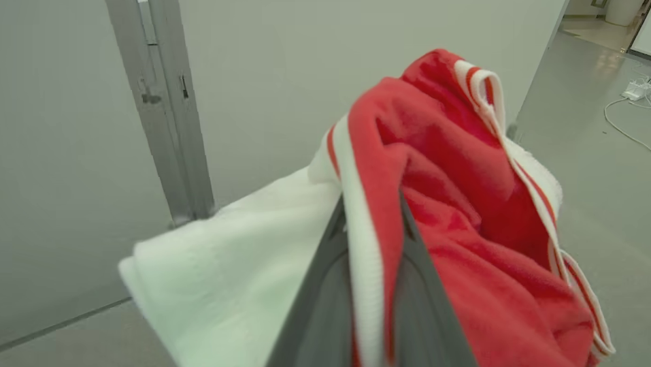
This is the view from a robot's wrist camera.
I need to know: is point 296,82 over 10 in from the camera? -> Yep.
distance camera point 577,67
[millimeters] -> 2475 mm.
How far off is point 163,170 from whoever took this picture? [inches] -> 22.9 in.
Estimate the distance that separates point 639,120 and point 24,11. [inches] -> 104.1 in.
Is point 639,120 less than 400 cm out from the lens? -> Yep.
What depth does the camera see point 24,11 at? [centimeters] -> 38.7 cm.
